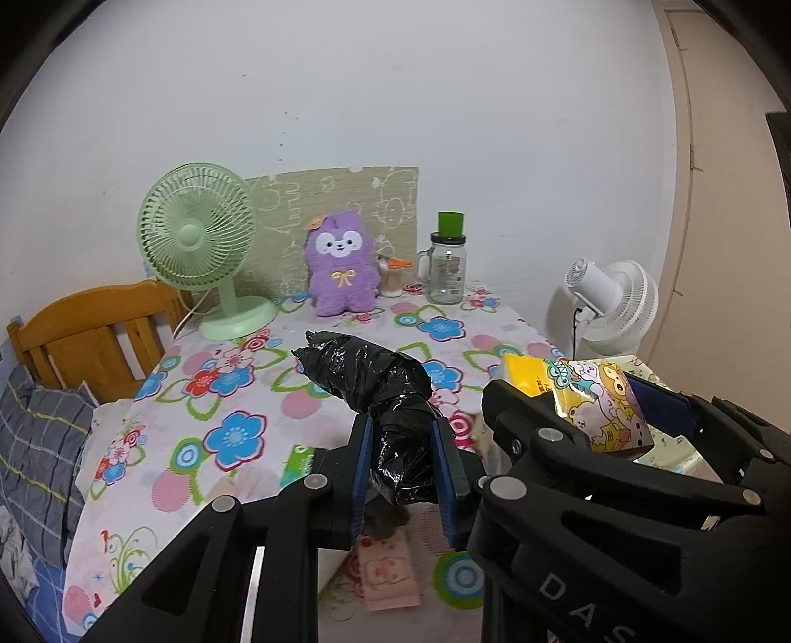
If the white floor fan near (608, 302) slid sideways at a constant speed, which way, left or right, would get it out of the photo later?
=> Left.
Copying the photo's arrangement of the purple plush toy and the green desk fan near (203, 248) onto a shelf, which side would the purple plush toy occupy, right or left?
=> Right.
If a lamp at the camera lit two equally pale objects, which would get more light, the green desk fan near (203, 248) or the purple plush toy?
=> The green desk fan.
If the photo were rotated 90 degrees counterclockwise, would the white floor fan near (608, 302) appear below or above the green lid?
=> Above.
